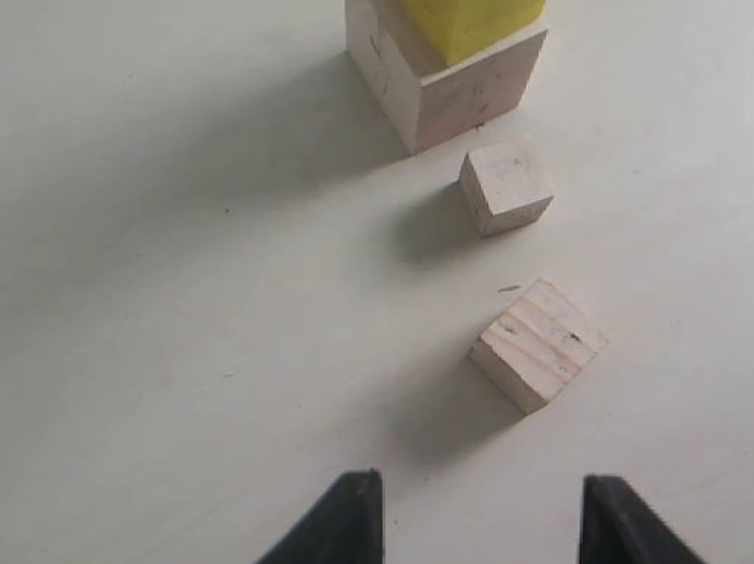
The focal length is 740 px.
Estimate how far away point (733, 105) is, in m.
0.492
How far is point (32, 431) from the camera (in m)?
0.382
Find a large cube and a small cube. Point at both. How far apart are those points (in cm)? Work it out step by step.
Large cube: at (433, 102), depth ≈ 39.8 cm
Small cube: at (540, 341), depth ≈ 38.2 cm
Gap in the image plane ≈ 13.9 cm
Depth gap = 39.8 − 38.2 = 1.6 cm
Straight-line distance = √(gap in the image plane² + depth gap²) = √(13.9² + 1.6²) = 14.0 cm
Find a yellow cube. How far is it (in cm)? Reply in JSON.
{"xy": [460, 29], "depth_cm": 35.9}
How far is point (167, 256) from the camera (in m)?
0.412
